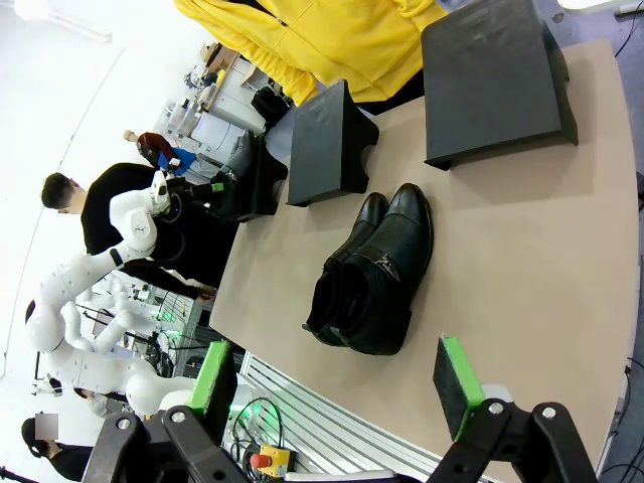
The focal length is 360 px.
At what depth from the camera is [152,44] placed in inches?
165.14

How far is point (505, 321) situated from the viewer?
1.278 feet

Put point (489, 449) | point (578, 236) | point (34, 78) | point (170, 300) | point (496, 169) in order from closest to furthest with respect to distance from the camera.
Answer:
1. point (489, 449)
2. point (578, 236)
3. point (496, 169)
4. point (170, 300)
5. point (34, 78)

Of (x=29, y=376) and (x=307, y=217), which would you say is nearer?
(x=307, y=217)

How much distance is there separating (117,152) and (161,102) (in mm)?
927

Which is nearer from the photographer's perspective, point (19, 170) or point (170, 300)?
point (170, 300)

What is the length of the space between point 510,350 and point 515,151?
0.874 ft

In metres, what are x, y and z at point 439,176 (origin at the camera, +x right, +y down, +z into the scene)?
(0.188, -0.117, 0.561)

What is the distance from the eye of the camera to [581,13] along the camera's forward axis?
45.0 cm

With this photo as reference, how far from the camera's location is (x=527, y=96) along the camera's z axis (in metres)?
0.37

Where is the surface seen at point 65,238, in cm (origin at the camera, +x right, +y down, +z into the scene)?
(-342.0, -13.3, 402.8)

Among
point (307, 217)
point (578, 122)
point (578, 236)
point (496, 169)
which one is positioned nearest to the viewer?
point (578, 236)

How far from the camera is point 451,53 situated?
46.7 centimetres

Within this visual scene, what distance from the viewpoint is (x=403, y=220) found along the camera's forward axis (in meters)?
0.53

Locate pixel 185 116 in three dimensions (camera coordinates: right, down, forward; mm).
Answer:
(-1744, -1688, 4220)

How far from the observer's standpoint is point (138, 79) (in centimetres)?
425.0

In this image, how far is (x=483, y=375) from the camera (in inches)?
15.26

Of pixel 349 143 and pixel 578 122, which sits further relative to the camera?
pixel 349 143

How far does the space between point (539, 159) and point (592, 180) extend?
0.09m

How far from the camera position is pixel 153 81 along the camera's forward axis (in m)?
4.35

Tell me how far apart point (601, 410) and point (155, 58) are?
5.58m

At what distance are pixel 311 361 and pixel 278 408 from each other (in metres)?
0.37

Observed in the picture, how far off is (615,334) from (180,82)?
5.41 m
